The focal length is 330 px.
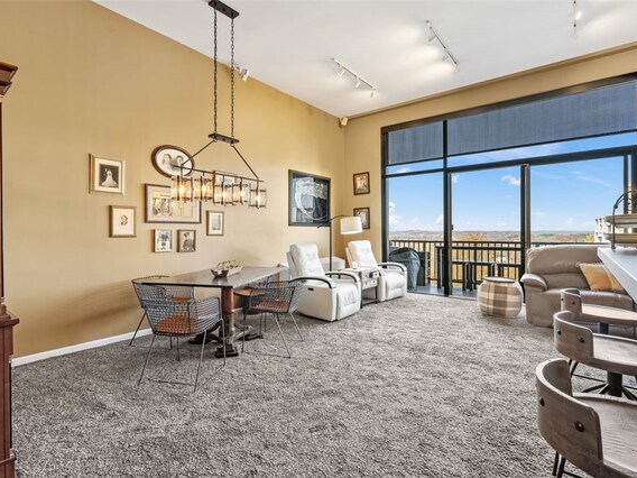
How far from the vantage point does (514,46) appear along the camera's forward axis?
14.3 feet

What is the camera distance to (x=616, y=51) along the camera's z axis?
4.50m

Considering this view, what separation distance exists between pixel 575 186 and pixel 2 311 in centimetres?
659

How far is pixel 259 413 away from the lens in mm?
2151

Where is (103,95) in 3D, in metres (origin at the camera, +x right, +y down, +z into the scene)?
(-2.26, -1.51, 3.48)

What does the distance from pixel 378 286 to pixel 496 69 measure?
3.74 metres

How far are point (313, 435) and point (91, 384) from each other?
6.11 ft

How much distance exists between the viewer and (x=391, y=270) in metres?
6.19

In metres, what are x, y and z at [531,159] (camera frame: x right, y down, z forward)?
(3.33, -1.24, 5.22)

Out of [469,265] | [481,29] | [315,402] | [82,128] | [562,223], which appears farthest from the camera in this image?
[469,265]

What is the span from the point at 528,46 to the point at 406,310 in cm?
390

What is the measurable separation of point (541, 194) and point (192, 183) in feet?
16.9

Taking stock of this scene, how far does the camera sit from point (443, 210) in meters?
6.08

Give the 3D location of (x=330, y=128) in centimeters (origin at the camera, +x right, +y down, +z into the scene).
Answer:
(24, -226, 680)

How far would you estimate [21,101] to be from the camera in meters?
2.96

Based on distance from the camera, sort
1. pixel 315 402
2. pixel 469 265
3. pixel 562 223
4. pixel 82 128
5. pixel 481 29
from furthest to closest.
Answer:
pixel 469 265, pixel 562 223, pixel 481 29, pixel 82 128, pixel 315 402

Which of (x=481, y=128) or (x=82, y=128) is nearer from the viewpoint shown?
(x=82, y=128)

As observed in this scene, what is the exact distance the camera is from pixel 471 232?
241 inches

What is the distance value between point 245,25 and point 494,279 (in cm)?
452

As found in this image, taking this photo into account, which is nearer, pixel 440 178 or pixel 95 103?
pixel 95 103

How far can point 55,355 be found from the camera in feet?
10.4

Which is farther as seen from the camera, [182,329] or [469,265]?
[469,265]

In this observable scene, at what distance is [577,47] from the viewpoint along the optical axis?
4.39 m
